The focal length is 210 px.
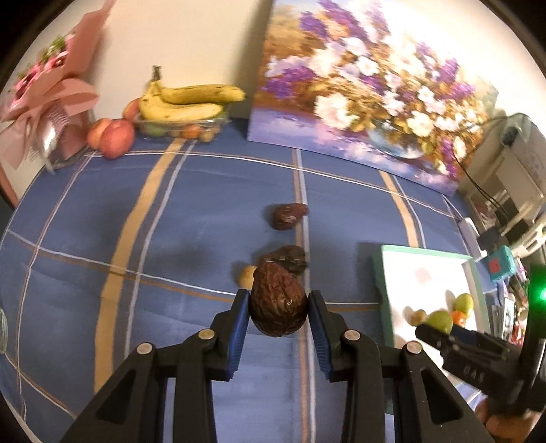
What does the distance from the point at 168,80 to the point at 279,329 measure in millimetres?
496

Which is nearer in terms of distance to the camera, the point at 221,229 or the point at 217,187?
the point at 221,229

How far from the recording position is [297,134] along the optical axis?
1.200 feet

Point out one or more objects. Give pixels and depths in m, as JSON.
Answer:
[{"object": "wrinkled brown fruit", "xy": [277, 303], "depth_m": 0.105}]

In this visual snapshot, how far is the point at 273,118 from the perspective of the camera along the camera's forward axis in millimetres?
342

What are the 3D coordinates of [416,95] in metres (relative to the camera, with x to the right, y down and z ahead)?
(0.287, -0.295, 0.279)

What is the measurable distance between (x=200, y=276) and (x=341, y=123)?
363mm

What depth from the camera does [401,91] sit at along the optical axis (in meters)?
0.280

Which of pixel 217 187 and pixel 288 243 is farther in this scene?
pixel 217 187

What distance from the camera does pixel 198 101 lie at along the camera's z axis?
1.016ft

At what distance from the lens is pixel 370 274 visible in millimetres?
268

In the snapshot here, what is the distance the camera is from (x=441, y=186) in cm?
43.6

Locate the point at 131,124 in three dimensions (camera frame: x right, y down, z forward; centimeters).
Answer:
(-27.9, -22.3, 28.8)

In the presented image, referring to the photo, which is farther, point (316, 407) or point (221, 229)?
point (221, 229)

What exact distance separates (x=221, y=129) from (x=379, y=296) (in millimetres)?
416

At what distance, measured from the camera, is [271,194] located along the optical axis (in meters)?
0.304

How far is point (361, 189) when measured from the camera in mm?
357

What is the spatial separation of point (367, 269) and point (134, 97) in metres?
0.592
